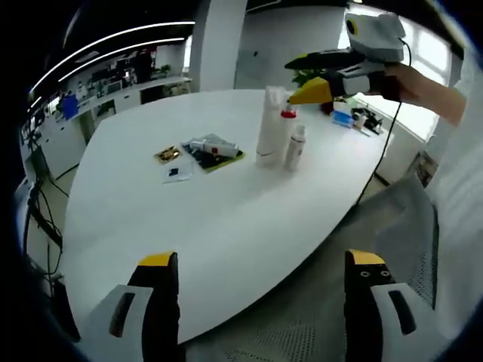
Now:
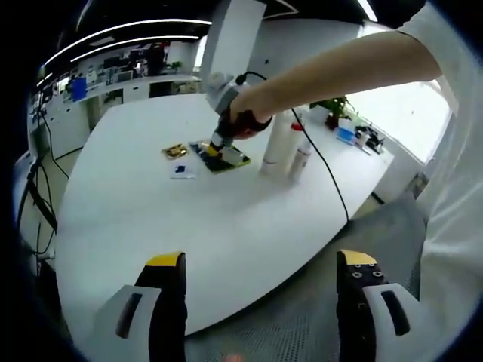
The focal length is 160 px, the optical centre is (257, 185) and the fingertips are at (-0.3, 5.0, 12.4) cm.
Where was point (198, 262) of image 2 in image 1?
[195, 263]
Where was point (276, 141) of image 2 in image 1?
[267, 131]
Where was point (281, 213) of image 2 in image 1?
[280, 205]
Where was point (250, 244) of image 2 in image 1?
[249, 241]
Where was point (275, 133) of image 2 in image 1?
[265, 123]
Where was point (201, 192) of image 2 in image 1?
[195, 192]
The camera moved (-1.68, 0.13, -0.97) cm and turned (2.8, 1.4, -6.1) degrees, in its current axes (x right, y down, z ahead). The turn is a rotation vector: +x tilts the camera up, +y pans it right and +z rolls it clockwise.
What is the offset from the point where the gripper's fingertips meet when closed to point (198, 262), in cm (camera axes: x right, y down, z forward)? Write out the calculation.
Same point in image 1: (195, 263)
Lens distortion: too large to triangulate
Depth ≈ 19.5 cm
Right of the camera ≈ -8.3 cm
Down from the camera ≈ 10.9 cm
Offset = (right, down, depth) − fingertips = (-8.3, 10.9, 19.5) − (-0.3, 5.0, 12.4) = (-8.0, 5.9, 7.1) cm
If I closed now, would that point be between the fingertips? no
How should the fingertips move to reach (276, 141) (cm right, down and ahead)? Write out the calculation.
Same point in image 1: (267, 131)
Lens distortion: small
Without the rotation = (267, 131) rotated by (-2.8, -1.4, 6.1) degrees = (268, 141)
Shift in x = 268 − 276 = -8 px, too small to triangulate
Depth ≈ 33.6 cm
Right of the camera ≈ 4.2 cm
Down from the camera ≈ -9.5 cm
Offset = (right, down, depth) − fingertips = (4.2, -9.5, 33.6) − (-0.3, 5.0, 12.4) = (4.5, -14.5, 21.2) cm
If I closed now, would that point be between the fingertips? no
